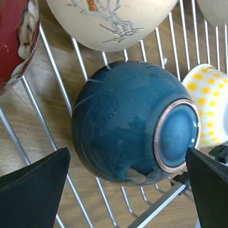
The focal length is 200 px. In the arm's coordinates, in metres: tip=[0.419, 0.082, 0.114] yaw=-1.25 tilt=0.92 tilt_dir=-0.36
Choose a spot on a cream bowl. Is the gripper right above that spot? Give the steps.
Cream bowl: at (108, 21)
Where the gripper would land: (126, 152)
Error right in the picture ≈ -0.004 m
Error up in the picture ≈ 0.091 m
Picture right, in the arm's axes = (cos(yaw), sin(yaw)) = (cos(-1.25), sin(-1.25)) = (0.315, -0.949)
Picture up, in the arm's axes = (-sin(yaw), cos(yaw)) = (0.949, 0.315)
Move = error right · picture right + error up · picture up = -0.004 · (0.315, -0.949) + 0.091 · (0.949, 0.315) = (0.085, 0.032) m
Goal = tip + move = (0.419, 0.082) + (0.085, 0.032) = (0.504, 0.114) m
Length of the move = √(0.085² + 0.032²) = 0.091 m
Lined up (within 0.02 m)? 0.091 ≥ 0.02, so no
